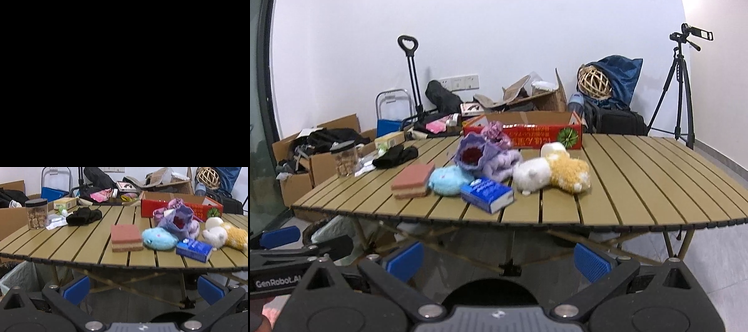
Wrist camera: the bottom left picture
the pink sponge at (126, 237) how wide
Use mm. 71 mm
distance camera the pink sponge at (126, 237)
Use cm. 39.1 cm
